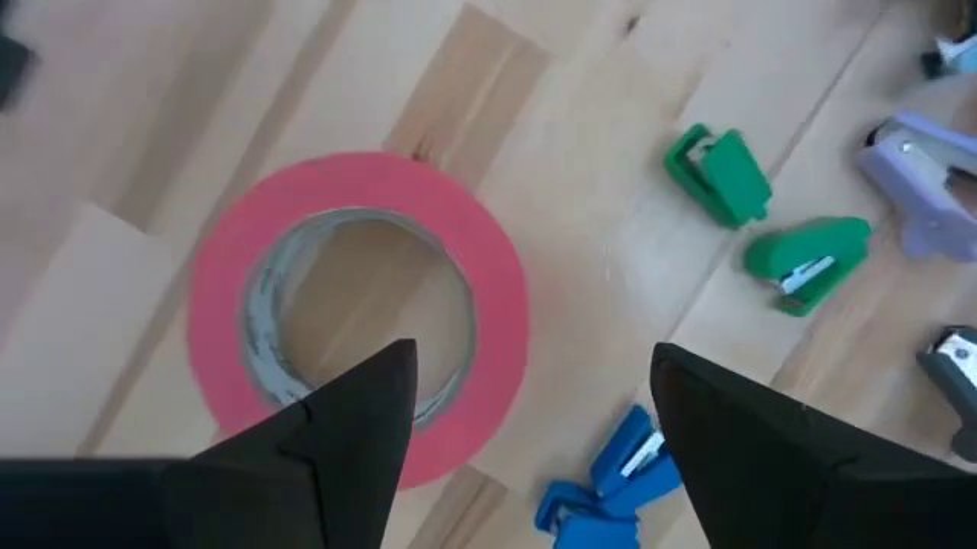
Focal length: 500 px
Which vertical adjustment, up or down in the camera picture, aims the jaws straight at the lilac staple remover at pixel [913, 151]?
up
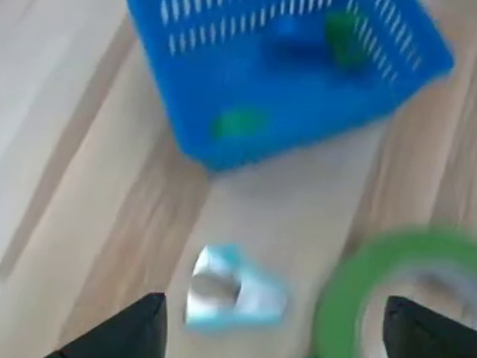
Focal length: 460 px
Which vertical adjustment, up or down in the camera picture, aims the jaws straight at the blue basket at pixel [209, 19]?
up
